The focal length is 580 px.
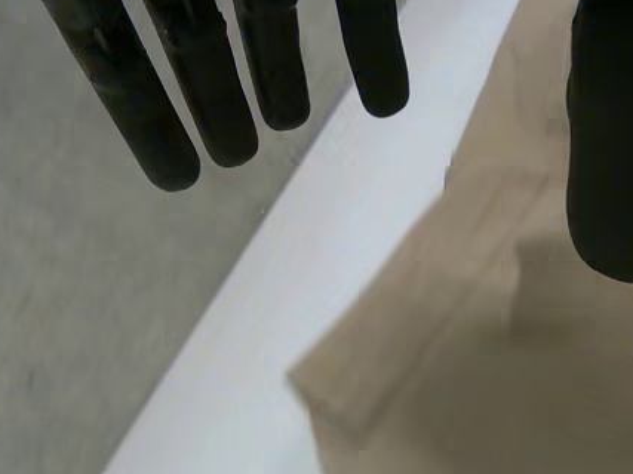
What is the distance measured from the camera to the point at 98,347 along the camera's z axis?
1.820ft

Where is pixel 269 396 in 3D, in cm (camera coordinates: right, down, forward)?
(-3.1, 10.7, 39.2)

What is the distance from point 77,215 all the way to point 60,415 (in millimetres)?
182

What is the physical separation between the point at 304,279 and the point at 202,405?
0.129 meters

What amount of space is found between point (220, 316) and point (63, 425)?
0.553 ft

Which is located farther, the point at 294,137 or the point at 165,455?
the point at 294,137

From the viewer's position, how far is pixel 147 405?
56.5 centimetres

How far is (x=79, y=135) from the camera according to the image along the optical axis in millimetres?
553

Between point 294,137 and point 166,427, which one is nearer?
point 166,427

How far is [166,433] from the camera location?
488 mm

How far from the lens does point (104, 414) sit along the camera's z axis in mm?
555

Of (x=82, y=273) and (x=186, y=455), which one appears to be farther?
(x=82, y=273)

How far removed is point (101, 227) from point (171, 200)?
0.070m

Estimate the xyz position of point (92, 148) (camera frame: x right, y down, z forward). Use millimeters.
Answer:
(-207, -82, 558)

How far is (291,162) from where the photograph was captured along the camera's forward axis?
0.652 meters

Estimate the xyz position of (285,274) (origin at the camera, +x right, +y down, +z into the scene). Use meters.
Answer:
(-0.026, 0.032, 0.502)

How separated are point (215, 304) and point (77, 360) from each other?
13.4 cm

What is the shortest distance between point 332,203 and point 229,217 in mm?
149

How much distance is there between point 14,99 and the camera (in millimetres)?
529

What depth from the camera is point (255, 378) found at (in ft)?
1.399

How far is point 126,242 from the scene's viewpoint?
56.9cm
